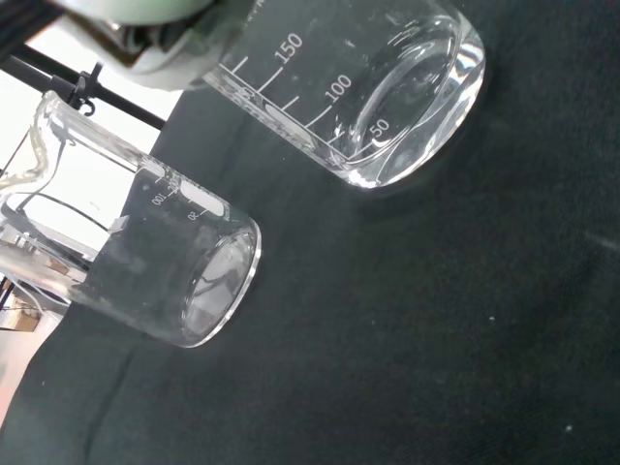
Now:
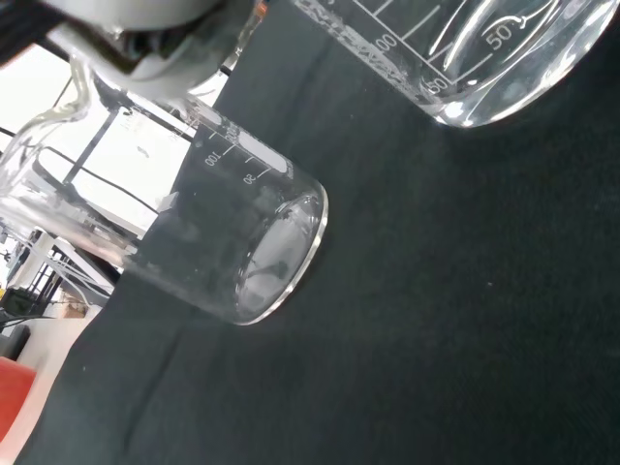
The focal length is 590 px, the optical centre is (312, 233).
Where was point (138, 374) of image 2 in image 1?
[94, 388]
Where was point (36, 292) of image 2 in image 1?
out of view
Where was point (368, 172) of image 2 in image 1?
[295, 214]
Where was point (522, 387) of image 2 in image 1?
[386, 404]
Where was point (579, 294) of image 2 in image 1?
[427, 334]
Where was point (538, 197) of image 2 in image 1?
[410, 252]
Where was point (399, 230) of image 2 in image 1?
[315, 269]
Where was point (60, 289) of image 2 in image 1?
[12, 295]
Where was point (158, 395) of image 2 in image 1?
[113, 408]
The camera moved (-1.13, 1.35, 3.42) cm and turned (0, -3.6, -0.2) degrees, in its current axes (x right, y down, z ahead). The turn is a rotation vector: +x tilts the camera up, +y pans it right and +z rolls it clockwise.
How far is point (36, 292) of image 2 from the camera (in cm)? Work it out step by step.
Same point in image 1: out of view, so can't triangulate
Estimated depth ~ 244.0 cm
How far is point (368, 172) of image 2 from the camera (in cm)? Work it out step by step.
Same point in image 1: (295, 214)
Lens distortion: small
With the camera's turn undone = (295, 214) rotated by (0, 3.6, 0.2) degrees = (332, 214)
Disparity in y = 214 - 172 = 42 px
Pixels from centre = 214 - 233 = -19 px
Depth = (focal length * move down - pixels from centre * move ahead) / disparity = (590 * 1.35 - (-19) * 3.42) / 42 = (796.5 - (-64.98)) / 42 = 861.48 / 42 = 20.5 cm
